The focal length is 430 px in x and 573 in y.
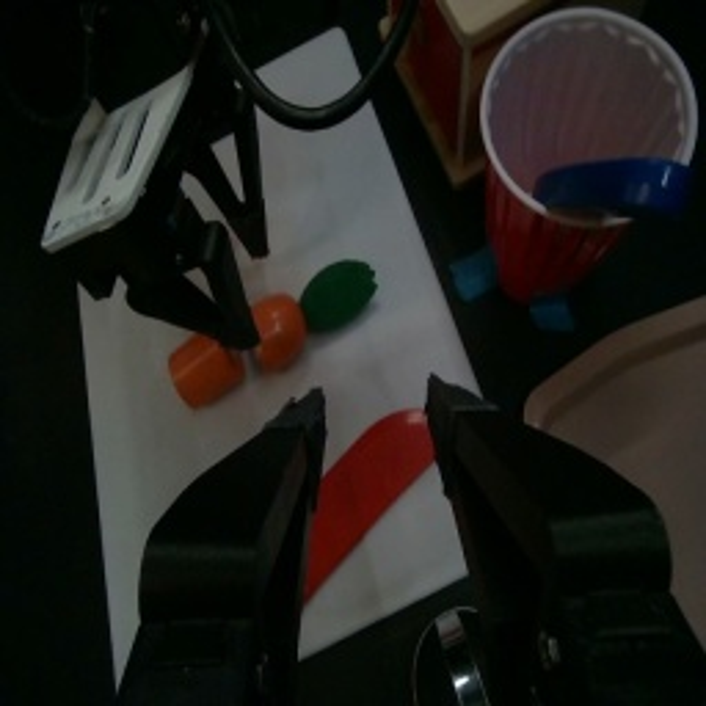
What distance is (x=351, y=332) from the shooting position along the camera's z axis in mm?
301

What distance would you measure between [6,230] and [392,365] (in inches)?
14.18

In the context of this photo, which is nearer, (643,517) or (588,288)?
(643,517)

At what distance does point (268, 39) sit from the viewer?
0.398m

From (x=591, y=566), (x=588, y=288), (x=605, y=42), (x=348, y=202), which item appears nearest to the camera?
(x=591, y=566)

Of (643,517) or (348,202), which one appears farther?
(348,202)

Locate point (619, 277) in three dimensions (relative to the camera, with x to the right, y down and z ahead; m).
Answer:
(0.175, -0.037, 0.285)

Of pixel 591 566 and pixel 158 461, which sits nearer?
pixel 591 566

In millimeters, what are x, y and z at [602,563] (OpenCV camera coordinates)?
(40, 26, 70)

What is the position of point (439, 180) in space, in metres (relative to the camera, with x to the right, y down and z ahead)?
(0.064, -0.097, 0.328)

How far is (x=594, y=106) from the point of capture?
23.9cm

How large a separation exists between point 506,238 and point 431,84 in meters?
0.126

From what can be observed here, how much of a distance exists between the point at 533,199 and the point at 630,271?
135mm

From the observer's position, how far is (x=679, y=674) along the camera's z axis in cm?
6.2

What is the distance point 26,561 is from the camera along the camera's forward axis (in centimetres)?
28.9

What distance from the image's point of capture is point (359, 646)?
24.4cm

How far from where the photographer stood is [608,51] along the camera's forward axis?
222 mm

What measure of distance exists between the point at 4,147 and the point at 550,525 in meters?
0.535

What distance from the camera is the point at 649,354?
10.19 inches

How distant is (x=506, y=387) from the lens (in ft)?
0.901

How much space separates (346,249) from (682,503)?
0.783 feet

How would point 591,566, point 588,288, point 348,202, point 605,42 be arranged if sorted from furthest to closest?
point 348,202 > point 588,288 > point 605,42 > point 591,566

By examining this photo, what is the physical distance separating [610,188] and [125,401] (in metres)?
0.311
